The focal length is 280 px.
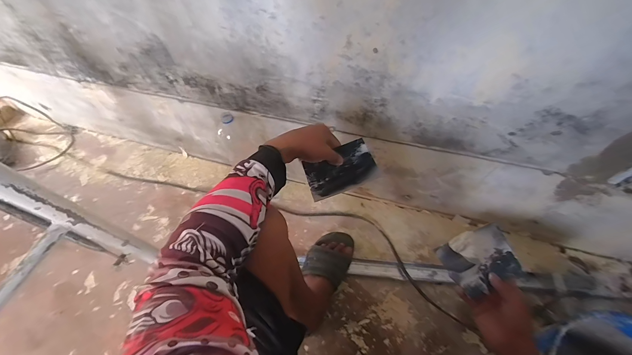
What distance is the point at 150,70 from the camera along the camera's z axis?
2.480 ft

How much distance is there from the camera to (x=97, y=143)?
119.1 cm

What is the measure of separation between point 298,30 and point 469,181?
1.836ft

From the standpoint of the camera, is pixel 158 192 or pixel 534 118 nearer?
pixel 534 118

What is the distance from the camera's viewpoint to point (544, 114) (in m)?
0.530

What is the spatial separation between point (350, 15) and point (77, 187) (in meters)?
1.193

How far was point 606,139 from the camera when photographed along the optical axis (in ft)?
1.816

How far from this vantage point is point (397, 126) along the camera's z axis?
0.634 metres

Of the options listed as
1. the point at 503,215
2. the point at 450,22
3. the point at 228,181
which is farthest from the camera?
the point at 503,215

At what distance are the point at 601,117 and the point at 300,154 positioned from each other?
56.8cm

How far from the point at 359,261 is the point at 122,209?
84.2 cm

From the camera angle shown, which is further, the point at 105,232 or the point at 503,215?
the point at 503,215

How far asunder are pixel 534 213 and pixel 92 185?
150.3 centimetres

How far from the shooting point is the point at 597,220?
720 mm

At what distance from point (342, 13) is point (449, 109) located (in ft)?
0.913

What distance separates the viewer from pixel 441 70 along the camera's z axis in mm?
493

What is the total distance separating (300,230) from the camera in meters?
0.905

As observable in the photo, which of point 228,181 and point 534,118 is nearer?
point 228,181

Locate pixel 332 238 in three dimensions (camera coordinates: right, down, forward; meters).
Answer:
(0.050, 0.188, 0.854)

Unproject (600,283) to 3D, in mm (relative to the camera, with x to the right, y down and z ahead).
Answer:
(791, 295, 770)

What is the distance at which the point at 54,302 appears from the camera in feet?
2.727

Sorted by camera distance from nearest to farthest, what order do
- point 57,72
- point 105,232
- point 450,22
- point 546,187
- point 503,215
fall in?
1. point 450,22
2. point 105,232
3. point 546,187
4. point 503,215
5. point 57,72

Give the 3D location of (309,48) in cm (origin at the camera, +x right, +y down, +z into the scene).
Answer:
(-1.3, -25.0, 53.6)
